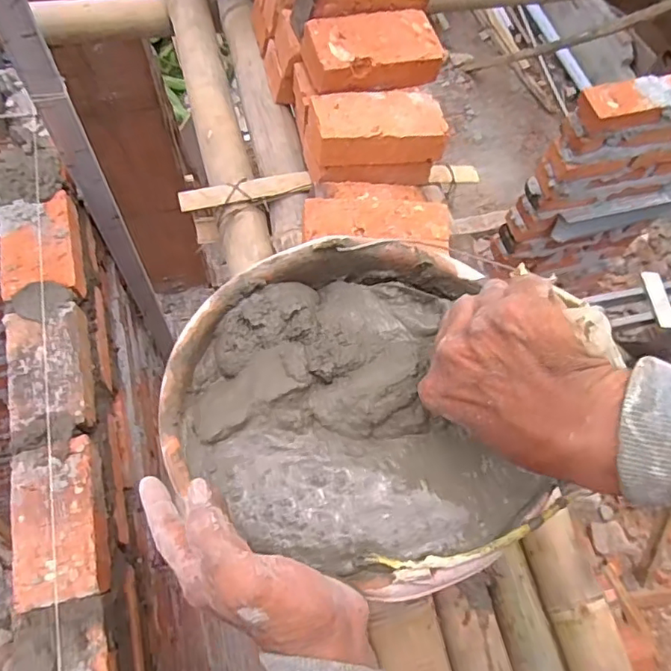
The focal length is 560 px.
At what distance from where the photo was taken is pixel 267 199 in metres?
0.743

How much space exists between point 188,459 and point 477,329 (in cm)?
21.4

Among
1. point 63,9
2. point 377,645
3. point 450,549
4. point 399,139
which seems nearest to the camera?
point 450,549

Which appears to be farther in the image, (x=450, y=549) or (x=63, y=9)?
(x=63, y=9)

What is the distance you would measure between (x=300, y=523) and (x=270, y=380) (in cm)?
9.5

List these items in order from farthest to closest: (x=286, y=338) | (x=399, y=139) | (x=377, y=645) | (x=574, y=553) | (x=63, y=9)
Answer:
(x=63, y=9), (x=399, y=139), (x=574, y=553), (x=377, y=645), (x=286, y=338)

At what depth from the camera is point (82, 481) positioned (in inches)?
21.59

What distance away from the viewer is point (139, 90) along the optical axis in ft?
6.903

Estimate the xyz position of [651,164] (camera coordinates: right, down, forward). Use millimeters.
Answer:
(760, -413, 1342)

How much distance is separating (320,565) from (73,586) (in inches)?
11.51

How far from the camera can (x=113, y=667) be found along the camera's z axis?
1.622 ft

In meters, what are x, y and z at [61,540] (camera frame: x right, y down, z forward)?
(-0.258, 0.193, 0.525)

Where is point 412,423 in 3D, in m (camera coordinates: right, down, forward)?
(0.053, 0.061, 0.387)

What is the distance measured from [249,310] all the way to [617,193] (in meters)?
1.270

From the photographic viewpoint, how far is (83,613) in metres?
0.497

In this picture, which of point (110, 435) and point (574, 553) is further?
point (110, 435)

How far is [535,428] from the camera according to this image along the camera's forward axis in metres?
0.290

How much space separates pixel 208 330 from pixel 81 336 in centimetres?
27.9

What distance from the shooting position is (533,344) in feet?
0.965

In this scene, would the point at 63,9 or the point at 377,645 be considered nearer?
the point at 377,645

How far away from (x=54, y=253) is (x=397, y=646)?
57.5cm

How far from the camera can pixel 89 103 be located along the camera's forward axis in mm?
1999

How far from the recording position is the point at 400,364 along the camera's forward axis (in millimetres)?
394
